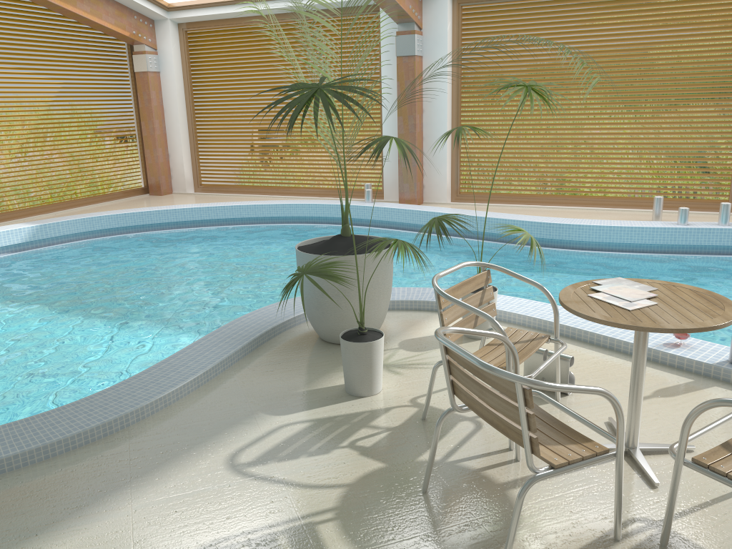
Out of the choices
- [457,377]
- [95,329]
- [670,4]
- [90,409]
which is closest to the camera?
[457,377]

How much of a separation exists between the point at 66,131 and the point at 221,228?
11.0 ft

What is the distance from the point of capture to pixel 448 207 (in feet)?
31.2

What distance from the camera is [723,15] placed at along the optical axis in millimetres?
8140

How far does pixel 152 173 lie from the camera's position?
38.3 feet

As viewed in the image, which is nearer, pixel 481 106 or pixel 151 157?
pixel 481 106

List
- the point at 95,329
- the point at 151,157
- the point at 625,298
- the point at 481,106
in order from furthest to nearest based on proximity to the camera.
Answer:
the point at 151,157 > the point at 481,106 > the point at 95,329 > the point at 625,298

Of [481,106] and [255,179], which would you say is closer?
[481,106]

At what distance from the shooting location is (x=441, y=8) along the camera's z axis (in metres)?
9.11

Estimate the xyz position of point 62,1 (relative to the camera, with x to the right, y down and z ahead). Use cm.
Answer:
(-452, -407, 944)

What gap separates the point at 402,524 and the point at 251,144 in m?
9.94

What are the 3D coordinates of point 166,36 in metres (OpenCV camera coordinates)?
(-3.50, -4.18, 11.14)

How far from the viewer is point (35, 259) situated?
26.6 ft

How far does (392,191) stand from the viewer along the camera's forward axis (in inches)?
399

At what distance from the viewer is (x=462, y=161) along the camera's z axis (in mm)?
10026

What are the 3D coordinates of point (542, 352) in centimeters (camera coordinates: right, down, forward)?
(97, 43, 349)

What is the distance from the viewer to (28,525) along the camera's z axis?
249cm

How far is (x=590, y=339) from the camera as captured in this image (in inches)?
163

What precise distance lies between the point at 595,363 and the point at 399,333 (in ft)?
4.28

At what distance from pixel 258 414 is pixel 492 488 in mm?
1300

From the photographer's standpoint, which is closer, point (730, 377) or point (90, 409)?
point (90, 409)

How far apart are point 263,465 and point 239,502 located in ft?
0.89

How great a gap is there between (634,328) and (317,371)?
1986mm
